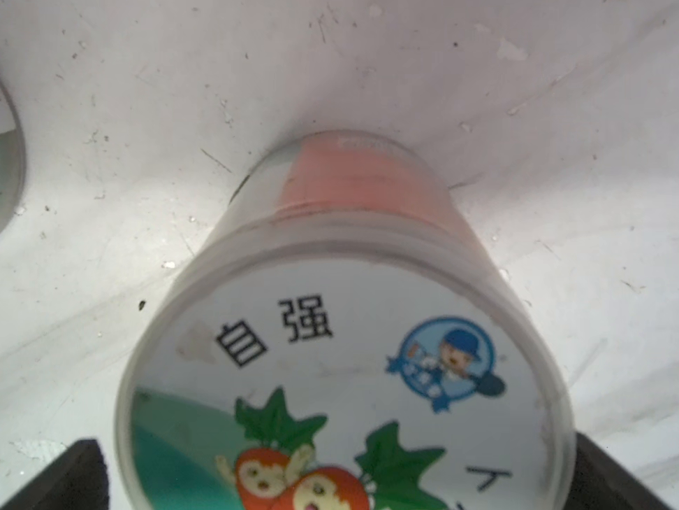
point <293, 10> z-depth: 13.6 centimetres
distance from camera to the carrot-lidded seed container at <336, 348>: 7.8 centimetres
point <529, 485> vs point <624, 80> farther: point <624, 80>
